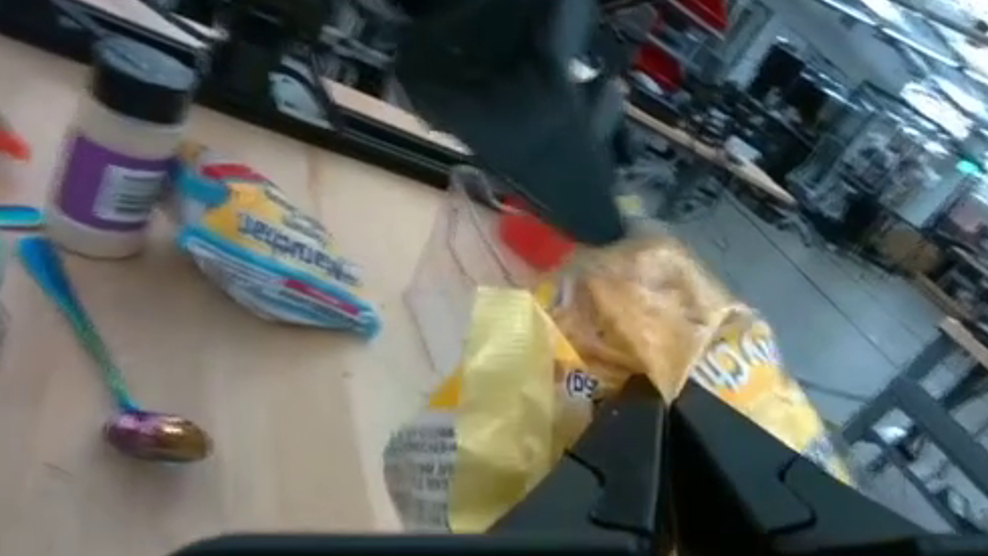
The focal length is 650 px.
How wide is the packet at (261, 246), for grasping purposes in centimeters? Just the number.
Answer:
6.1
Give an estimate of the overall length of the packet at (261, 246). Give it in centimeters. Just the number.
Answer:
14.6
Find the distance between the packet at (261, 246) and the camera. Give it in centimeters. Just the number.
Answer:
35.5
